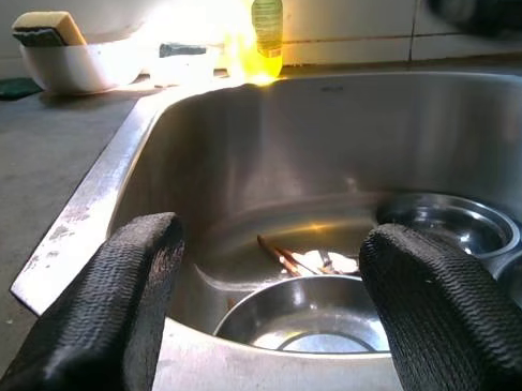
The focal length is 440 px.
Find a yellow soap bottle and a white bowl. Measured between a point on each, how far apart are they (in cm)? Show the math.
Yellow soap bottle: pixel (255, 8), depth: about 50.2 cm
White bowl: pixel (93, 66), depth: about 48.1 cm
Difference in the image plane: about 19.4 cm
Depth difference = 50.2 - 48.1 = 2.1 cm
Straight-line distance = sqrt(difference in the image plane^2 + depth difference^2) = sqrt(19.4^2 + 2.1^2) = 19.5 cm
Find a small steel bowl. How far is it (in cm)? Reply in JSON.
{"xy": [315, 313], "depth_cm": 42.1}
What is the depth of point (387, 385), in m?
0.116
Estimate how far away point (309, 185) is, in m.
0.596
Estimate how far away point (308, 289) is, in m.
0.432
